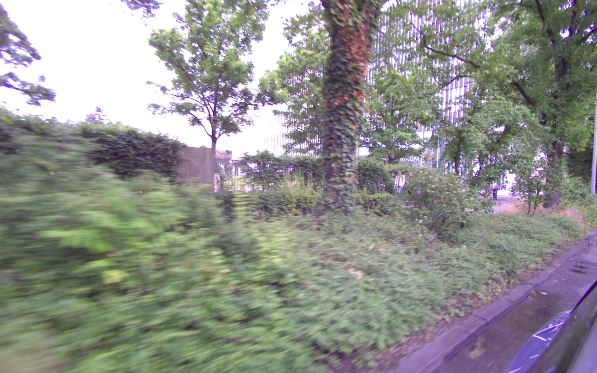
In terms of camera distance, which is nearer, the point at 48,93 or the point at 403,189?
the point at 403,189

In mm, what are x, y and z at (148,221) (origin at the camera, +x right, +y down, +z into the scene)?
(-3710, 933, 7861)

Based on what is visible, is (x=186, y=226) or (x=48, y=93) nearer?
(x=186, y=226)

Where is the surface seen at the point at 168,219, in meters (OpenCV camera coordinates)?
(-2.70, 0.75, 6.60)

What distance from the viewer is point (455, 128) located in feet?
21.8

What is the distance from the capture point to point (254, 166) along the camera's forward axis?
13.0 metres

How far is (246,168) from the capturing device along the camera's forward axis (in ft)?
38.5

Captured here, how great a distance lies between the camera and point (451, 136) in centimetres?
661

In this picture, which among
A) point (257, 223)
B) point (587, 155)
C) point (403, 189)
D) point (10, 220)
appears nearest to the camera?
point (10, 220)

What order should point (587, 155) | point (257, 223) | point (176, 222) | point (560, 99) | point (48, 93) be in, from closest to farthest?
point (176, 222)
point (257, 223)
point (560, 99)
point (48, 93)
point (587, 155)

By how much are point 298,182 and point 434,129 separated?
12.5ft

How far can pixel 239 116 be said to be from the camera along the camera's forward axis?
1469 cm

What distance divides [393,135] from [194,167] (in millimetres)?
14466

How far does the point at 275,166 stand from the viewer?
12565mm

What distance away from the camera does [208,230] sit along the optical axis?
6.67 meters

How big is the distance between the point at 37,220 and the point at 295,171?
7.35 meters

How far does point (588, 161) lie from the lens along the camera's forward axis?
778 inches

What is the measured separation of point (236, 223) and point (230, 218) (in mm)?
180

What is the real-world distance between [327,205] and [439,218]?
91.3 inches

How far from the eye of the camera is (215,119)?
13833 millimetres

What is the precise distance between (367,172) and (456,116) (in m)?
9.52

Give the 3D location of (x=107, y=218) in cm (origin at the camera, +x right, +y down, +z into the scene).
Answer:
(-157, 29, 259)
